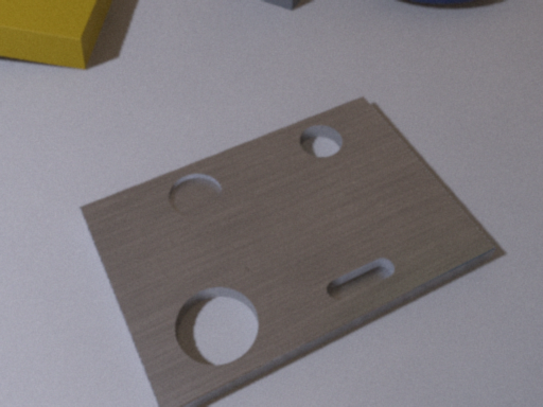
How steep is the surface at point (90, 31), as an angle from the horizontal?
Approx. 82 degrees

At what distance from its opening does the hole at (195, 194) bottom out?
Approx. 0.3 cm

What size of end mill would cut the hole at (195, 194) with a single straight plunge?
Approx. 2.6 cm

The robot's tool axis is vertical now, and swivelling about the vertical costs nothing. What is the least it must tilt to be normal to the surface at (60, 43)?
Approx. 90 degrees

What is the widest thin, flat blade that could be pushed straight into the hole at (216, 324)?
Approx. 3.5 cm

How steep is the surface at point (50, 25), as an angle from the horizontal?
Approx. 9 degrees

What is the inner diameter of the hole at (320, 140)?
Approx. 2.2 cm

